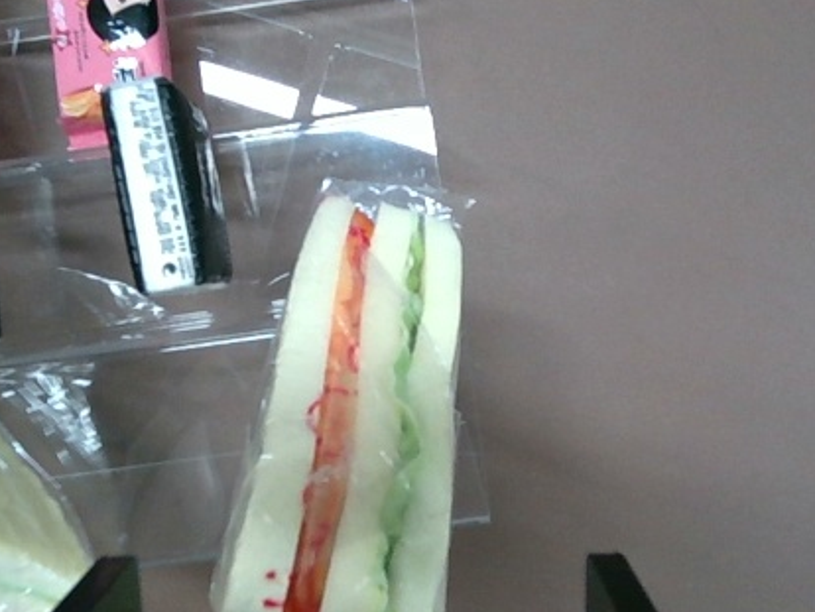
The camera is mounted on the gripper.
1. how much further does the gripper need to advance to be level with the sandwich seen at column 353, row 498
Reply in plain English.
Projected onto the approach axis, the distance from the fingertips to the sandwich seen at column 353, row 498 comes to 1.0 inches.
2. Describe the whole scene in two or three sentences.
A plastic-wrapped sandwich with white bread and red and green fillings lies on a plain brownish surface, with part of another wrapped item at the lower left. Clear plastic containers sit beneath and beside it, along with a pink packet and a black-and-white package. Two dark gripper tips show at the bottom edge.
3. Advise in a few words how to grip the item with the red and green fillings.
Gently, by its sides, without squashing it.
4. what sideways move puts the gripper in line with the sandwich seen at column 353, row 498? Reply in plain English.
The sideways correction needed to align the end effector with the sandwich seen at column 353, row 498 is 0.2 inches left.
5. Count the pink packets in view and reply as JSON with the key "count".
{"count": 1}
